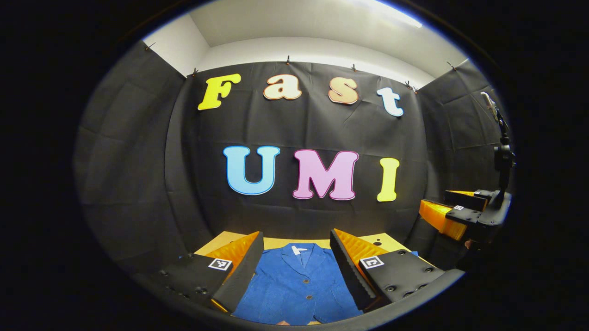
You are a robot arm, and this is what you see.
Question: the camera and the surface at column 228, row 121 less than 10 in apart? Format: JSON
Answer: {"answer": false}

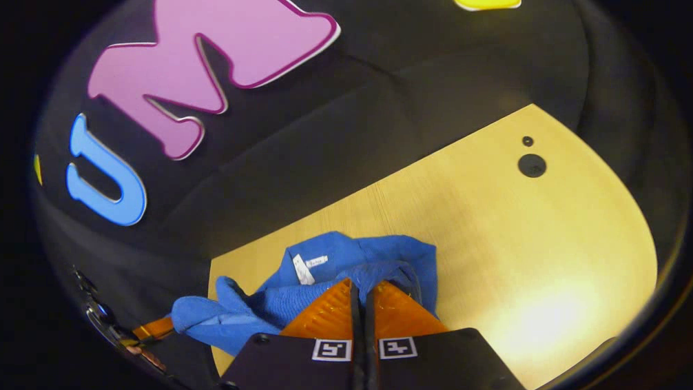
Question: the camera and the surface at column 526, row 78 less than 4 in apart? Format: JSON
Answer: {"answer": false}

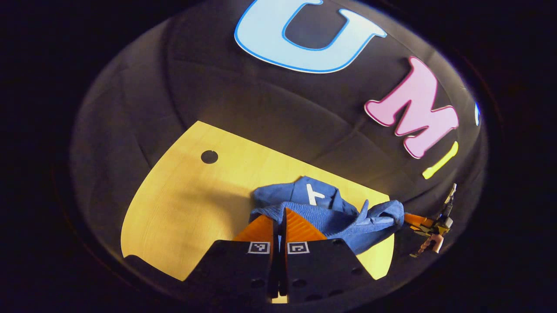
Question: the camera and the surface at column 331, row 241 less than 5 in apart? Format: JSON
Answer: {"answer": true}

